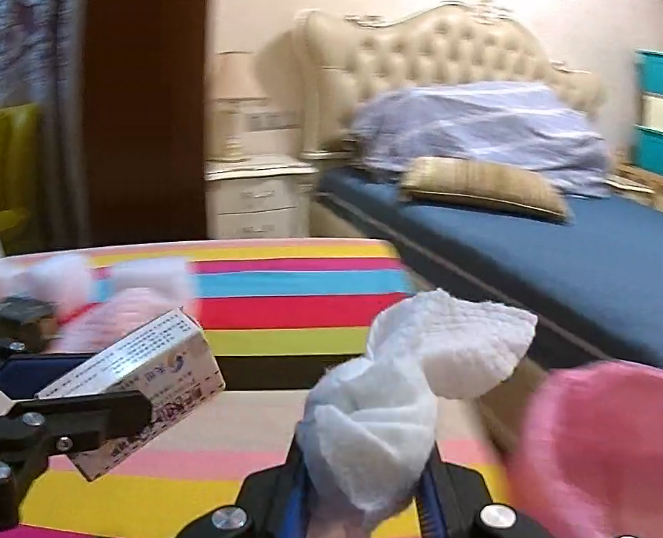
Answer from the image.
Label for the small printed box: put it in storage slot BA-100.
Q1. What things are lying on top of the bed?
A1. A striped beige cushion and a pale purple-grey cloth

Q2. How far are the spot at pixel column 88, row 511 and the spot located at column 258, row 201 from each other? No need to be exact. Tell me briefly.
A2. Straight line: 1.6m.

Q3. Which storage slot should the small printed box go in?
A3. Slot BA-100

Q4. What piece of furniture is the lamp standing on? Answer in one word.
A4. Nightstand

Q5. I'm trying to tell which is farther from the camera, the crumpled white tissue located at column 401, row 401 or the spot at pixel column 88, row 511. Tell me briefly.
A5. The spot at pixel column 88, row 511 sits farther back.

Q6. Depth check: which is nearer the camera, the spot located at column 258, row 201 or the spot at pixel column 576, row 103? Tell me briefly.
A6. I'd say the spot located at column 258, row 201.

Q7. What's the camera depth reading for the blue bed located at column 616, row 280? No need to be exact. Tell me briefly.
A7. Looks like 0.9m.

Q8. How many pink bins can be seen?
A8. There is one pink bin.

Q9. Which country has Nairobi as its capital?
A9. Nairobi is the capital of Kenya.

